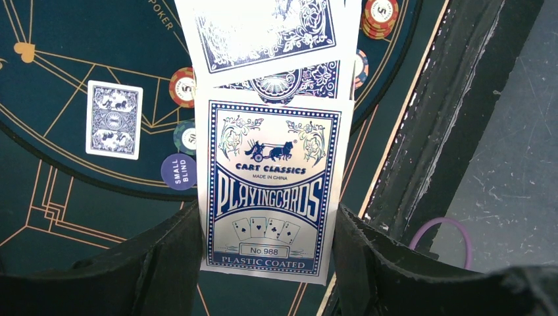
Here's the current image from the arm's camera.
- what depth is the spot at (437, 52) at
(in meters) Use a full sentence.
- Along the camera's viewing axis, the spot at (437, 52) is 0.362 meters out.
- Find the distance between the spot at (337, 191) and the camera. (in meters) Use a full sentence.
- The range from the camera to the spot at (337, 191) is 0.125 meters.
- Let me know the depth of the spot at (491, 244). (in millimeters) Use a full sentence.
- From the viewpoint of this photo, the spot at (491, 244) is 409 millimeters away.
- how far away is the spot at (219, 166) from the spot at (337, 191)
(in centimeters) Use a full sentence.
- Taking depth into account, the spot at (337, 191) and the spot at (219, 166) are 5.2 centimeters apart.
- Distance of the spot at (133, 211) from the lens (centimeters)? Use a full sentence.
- The distance between the lens and the spot at (133, 211) is 36.5 centimeters.
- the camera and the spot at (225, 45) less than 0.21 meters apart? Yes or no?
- Yes
